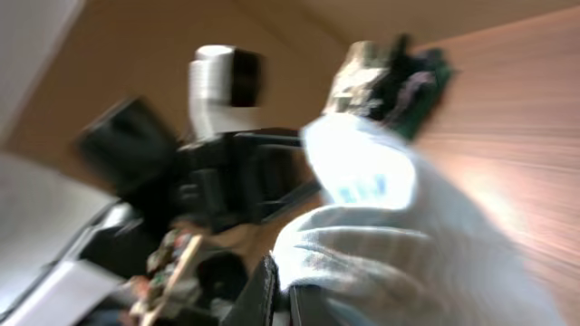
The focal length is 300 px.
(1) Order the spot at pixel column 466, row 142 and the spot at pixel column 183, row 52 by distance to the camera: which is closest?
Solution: the spot at pixel column 466, row 142
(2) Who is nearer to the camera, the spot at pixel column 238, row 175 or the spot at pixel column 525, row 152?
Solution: the spot at pixel column 238, row 175
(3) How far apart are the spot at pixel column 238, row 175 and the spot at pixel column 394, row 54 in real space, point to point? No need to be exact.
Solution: about 0.55 m
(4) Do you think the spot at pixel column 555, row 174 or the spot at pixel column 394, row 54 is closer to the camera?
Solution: the spot at pixel column 555, row 174
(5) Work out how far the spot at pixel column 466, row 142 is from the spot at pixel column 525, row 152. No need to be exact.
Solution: about 0.10 m
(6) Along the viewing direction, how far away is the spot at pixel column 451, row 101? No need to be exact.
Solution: about 0.57 m
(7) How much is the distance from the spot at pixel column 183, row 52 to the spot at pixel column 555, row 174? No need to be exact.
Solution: about 0.88 m
